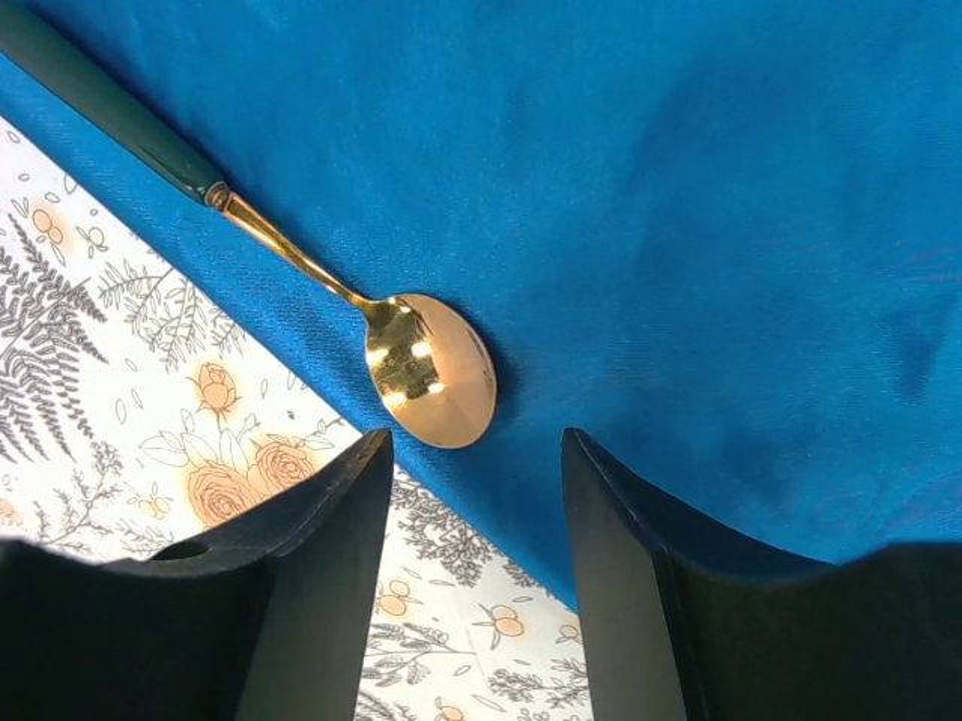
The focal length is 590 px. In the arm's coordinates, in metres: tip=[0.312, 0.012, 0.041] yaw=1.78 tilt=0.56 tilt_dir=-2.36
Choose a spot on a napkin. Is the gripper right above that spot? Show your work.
Napkin: pixel (692, 226)
Going straight down, the gripper lands at: (493, 417)
Error right in the picture: about 0.044 m
Error up in the picture: about 0.053 m
Picture right, in the arm's axes = (cos(yaw), sin(yaw)) = (cos(1.78), sin(1.78)) = (-0.208, 0.978)
Picture up, in the arm's axes = (-sin(yaw), cos(yaw)) = (-0.978, -0.208)
Move = error right * picture right + error up * picture up = 0.044 * (-0.208, 0.978) + 0.053 * (-0.978, -0.208) = (-0.061, 0.032) m
Target = tip + move = (0.312, 0.012) + (-0.061, 0.032) = (0.251, 0.044) m
Length of the move = sqrt((-0.061)^2 + 0.032^2) = 0.069 m
Lined up (within 0.02 m)? 0.069 >= 0.02, so no
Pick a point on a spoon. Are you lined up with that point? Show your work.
Spoon: pixel (414, 361)
Going straight down, the gripper lands at: (493, 417)
Error right in the picture: about -0.023 m
Error up in the picture: about 0.014 m
Picture right, in the arm's axes = (cos(yaw), sin(yaw)) = (cos(1.78), sin(1.78)) = (-0.208, 0.978)
Picture up, in the arm's axes = (-sin(yaw), cos(yaw)) = (-0.978, -0.208)
Move = error right * picture right + error up * picture up = -0.023 * (-0.208, 0.978) + 0.014 * (-0.978, -0.208) = (-0.009, -0.025) m
Target = tip + move = (0.312, 0.012) + (-0.009, -0.025) = (0.303, -0.013) m
Length of the move = sqrt((-0.009)^2 + (-0.025)^2) = 0.027 m
Lined up (within 0.02 m)? 0.027 >= 0.02, so no
